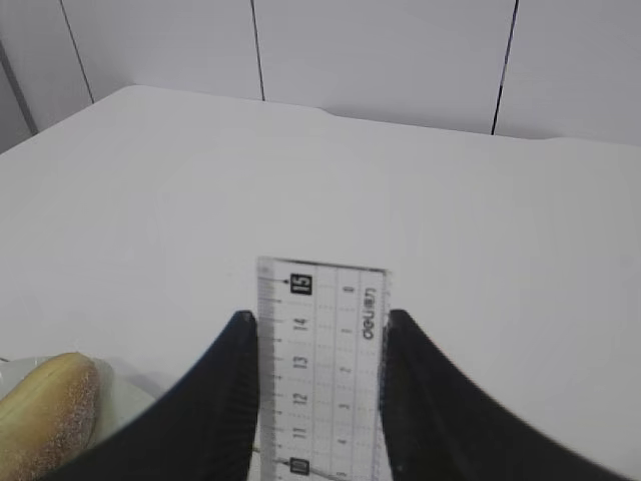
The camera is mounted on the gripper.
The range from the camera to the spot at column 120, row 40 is 956 millimeters.
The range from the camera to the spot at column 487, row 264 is 521 millimeters.
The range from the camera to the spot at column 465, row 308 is 469 millimeters.
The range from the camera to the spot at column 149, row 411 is 77 millimeters.
